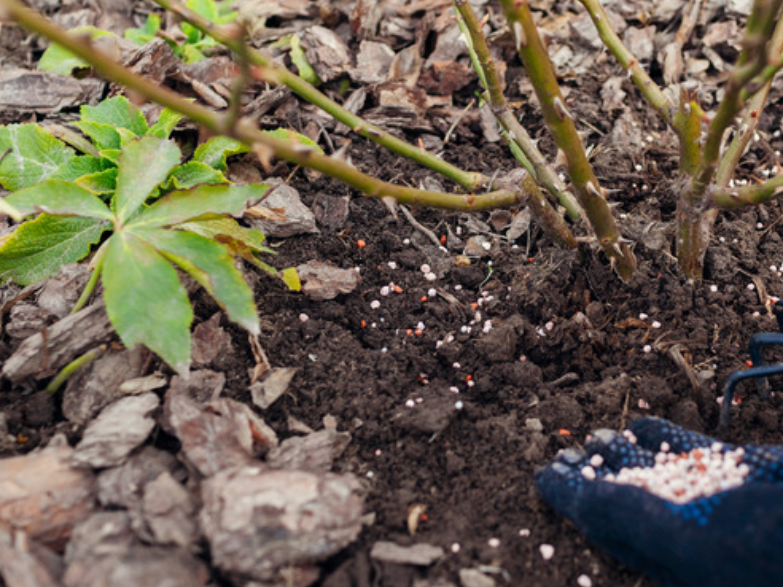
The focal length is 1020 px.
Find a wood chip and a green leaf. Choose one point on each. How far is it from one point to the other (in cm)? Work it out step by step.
Wood chip: at (277, 519), depth ≈ 46.7 cm
Green leaf: at (147, 299), depth ≈ 48.0 cm
Offset in the image plane ≈ 11.9 cm
Depth offset = 48.0 − 46.7 = 1.3 cm
Straight-line distance = √(offset in the image plane² + depth offset²) = √(11.9² + 1.3²) = 12.0 cm
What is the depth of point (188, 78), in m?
0.667
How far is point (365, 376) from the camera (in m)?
0.564
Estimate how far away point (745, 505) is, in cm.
46.9
